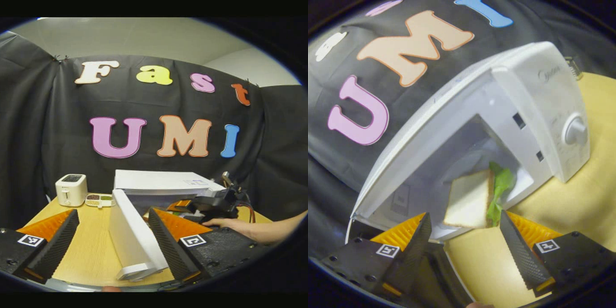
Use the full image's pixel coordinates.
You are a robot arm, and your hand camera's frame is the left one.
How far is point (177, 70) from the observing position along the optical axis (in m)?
0.764

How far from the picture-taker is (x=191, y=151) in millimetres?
834

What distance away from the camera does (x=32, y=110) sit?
0.543 meters

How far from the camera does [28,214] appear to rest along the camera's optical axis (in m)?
0.545

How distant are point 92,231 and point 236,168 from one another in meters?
0.975

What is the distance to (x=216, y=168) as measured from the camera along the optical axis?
0.909 m

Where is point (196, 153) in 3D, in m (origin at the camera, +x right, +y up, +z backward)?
(0.257, 0.006, -0.844)

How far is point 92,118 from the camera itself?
27.78 inches

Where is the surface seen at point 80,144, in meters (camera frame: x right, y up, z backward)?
(-0.397, 0.064, -0.712)

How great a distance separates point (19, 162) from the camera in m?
0.503

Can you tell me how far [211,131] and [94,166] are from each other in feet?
2.462

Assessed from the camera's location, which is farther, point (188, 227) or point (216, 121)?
point (216, 121)

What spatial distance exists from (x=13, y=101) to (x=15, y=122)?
0.134 meters

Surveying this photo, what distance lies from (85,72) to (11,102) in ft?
1.517

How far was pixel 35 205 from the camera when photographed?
2.014ft

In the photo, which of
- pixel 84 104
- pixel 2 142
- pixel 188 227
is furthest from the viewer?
pixel 84 104

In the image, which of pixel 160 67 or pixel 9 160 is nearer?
pixel 9 160

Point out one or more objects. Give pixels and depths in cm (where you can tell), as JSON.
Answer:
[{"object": "small white toaster", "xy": [71, 189], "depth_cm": 54.8}, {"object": "small tray", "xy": [99, 199]}]
